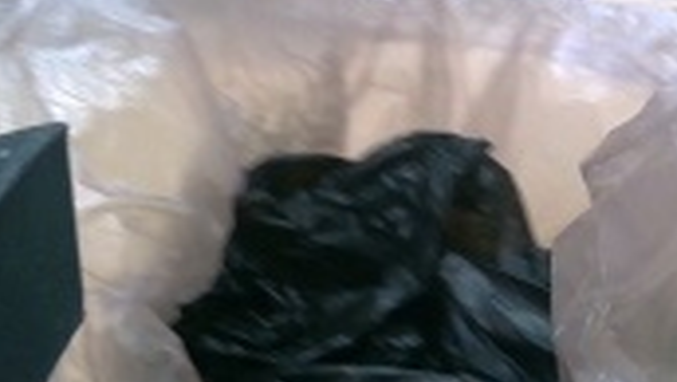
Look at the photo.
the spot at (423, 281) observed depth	21.9 cm
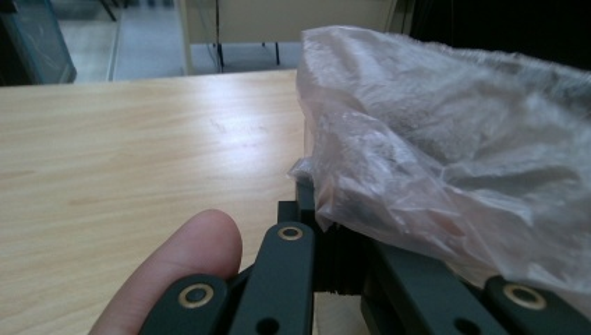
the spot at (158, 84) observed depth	44.0 cm
